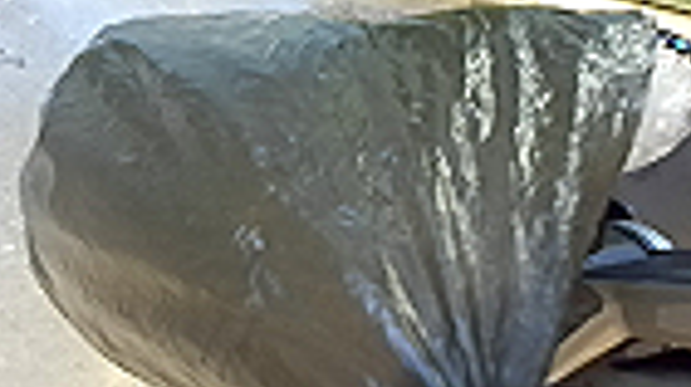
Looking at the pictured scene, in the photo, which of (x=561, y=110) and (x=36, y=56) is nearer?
(x=561, y=110)

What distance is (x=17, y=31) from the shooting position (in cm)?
68.3

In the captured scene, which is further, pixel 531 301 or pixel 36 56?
pixel 36 56

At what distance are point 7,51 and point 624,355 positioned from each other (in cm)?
84.9

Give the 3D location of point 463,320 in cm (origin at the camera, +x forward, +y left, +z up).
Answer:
(12.1, -3.2, -3.5)

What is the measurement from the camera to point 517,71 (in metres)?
0.146

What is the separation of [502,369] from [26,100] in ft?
2.537

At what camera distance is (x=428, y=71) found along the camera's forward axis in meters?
0.148

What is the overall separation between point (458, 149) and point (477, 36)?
0.046m

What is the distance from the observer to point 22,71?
0.672m

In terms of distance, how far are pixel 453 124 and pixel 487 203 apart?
2.7 cm

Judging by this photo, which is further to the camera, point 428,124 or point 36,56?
point 36,56

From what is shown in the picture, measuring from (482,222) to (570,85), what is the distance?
0.192 ft

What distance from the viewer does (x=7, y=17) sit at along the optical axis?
26.97 inches

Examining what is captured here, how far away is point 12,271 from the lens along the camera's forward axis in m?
0.592

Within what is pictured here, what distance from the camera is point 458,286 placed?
123 mm

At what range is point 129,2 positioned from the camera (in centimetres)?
72.5

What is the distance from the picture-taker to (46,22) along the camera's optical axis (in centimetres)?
69.4

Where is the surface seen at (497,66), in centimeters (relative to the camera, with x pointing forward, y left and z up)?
(14.7, -5.1, 4.2)

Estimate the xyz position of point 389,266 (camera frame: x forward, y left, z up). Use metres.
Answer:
(0.125, -0.012, -0.021)
